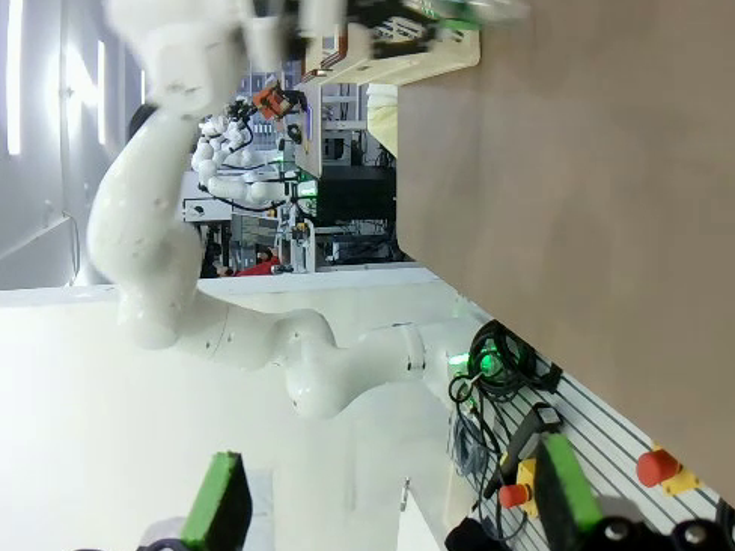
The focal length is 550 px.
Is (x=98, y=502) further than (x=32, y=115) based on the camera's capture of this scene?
No

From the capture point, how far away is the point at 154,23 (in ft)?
1.458

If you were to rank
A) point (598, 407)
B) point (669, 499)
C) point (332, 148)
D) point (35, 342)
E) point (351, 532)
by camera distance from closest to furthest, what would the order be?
point (669, 499) < point (598, 407) < point (35, 342) < point (351, 532) < point (332, 148)

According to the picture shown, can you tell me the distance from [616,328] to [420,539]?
1.552 m

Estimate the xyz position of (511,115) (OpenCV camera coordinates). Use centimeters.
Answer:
(18.6, -20.7, 66.7)

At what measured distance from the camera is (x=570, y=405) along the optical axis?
2.557 feet

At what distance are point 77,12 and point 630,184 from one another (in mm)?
3426

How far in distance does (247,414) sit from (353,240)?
5.900ft

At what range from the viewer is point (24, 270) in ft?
7.995

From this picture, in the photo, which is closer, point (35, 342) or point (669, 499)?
point (669, 499)

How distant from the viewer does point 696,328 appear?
1.276ft

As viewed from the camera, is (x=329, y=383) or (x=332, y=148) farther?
(x=332, y=148)

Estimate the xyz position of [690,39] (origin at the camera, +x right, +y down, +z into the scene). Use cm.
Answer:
(26.3, -19.1, 35.8)

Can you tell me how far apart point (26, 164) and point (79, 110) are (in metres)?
0.764

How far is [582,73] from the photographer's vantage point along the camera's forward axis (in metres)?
0.511

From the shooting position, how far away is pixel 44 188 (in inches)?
103.80

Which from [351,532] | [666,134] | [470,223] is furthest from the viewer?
[351,532]

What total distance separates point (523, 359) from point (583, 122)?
474 millimetres

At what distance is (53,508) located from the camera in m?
1.662

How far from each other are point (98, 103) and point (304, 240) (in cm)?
190.1

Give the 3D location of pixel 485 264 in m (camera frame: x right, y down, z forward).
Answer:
(0.170, -0.016, 0.773)

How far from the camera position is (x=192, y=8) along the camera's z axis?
438 mm

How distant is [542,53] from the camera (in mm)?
576
